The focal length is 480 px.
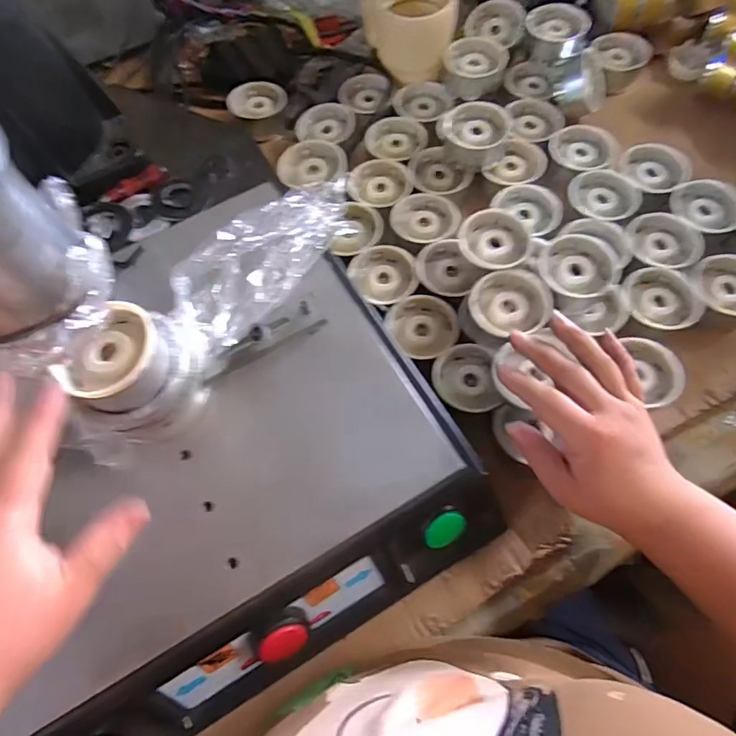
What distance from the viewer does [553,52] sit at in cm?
59.5

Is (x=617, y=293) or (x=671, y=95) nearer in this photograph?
(x=617, y=293)

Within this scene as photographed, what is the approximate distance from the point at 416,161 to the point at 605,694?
0.515m

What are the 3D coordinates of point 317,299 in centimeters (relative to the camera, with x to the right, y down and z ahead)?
(-4.4, -6.0, 42.2)

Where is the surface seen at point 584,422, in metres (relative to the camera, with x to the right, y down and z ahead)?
(0.149, 0.037, 0.332)

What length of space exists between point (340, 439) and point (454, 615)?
0.569 feet

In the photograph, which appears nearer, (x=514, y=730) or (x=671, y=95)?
(x=514, y=730)

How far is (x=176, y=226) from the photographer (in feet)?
1.526

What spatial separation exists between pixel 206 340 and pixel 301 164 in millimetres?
255

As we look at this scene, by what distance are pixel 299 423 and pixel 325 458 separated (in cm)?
3.5

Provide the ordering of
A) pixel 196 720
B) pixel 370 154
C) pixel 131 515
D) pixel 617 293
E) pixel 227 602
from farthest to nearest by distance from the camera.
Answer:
pixel 370 154 → pixel 617 293 → pixel 196 720 → pixel 227 602 → pixel 131 515

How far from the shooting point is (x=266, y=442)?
38.0 cm

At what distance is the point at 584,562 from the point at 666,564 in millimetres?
90

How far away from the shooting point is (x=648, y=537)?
0.333m

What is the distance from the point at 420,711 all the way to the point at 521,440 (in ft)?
0.638

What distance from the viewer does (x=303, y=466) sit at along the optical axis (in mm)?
374

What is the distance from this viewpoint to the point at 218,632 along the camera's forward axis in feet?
1.063

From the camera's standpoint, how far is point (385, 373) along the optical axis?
0.398 metres

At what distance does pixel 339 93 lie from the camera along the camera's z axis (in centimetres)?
60.3

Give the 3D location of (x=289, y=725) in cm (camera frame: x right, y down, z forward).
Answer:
(-5.2, 23.6, 31.8)

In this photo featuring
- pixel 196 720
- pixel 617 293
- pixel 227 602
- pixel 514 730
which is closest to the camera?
pixel 514 730

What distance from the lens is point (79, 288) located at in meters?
0.227

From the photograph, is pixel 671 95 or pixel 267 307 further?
pixel 671 95
